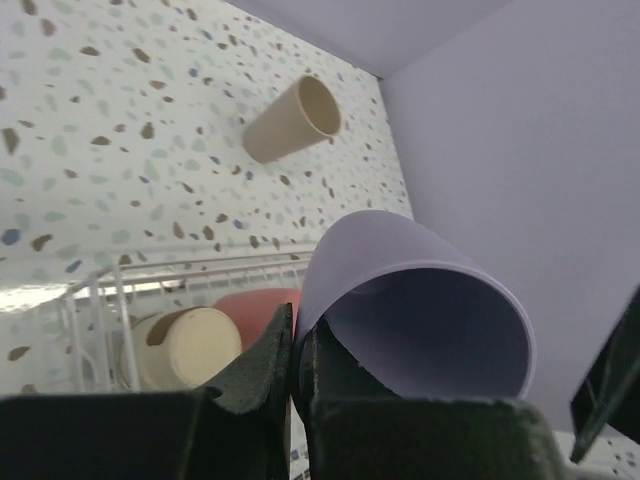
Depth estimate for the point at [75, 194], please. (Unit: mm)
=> 381 millimeters
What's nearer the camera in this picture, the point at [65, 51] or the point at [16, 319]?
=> The point at [16, 319]
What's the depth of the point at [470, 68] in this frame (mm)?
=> 877 millimeters
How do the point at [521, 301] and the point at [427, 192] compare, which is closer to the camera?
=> The point at [521, 301]
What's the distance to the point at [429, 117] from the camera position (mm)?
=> 943 millimeters
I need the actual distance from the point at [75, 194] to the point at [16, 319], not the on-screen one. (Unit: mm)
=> 127 millimeters
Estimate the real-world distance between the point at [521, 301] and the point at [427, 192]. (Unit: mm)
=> 325 millimeters
